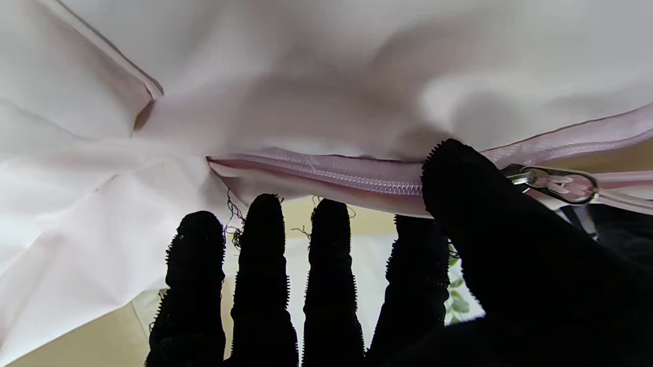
Less than 20 inches between the lens and the point at 85,336? Write 1 for yes and 0 for no.
1
